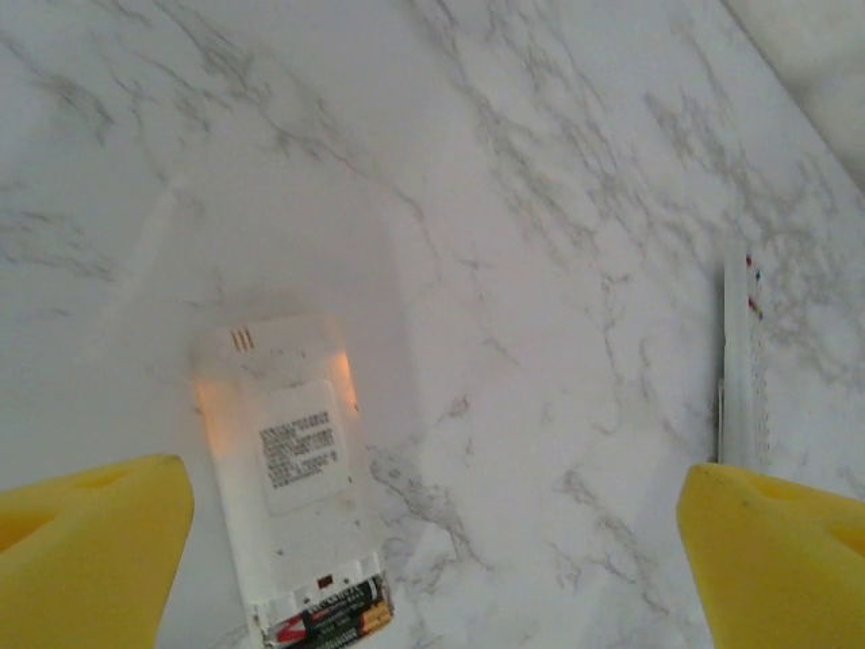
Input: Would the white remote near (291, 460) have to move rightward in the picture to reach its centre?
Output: Yes.
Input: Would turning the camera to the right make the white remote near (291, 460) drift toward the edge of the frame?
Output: Yes.
